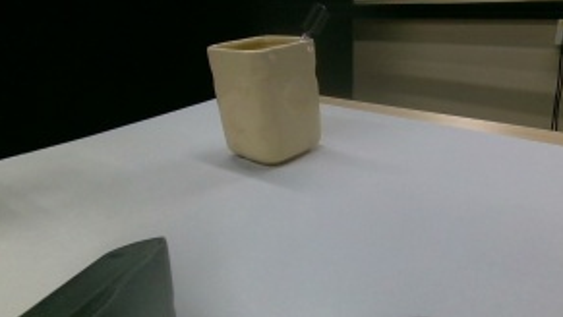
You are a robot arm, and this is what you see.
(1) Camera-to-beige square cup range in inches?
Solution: The picture puts the beige square cup at a depth of 14.3 in.
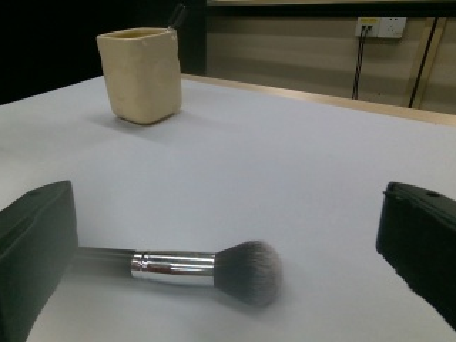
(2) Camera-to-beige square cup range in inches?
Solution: The picture puts the beige square cup at a depth of 14.1 in.
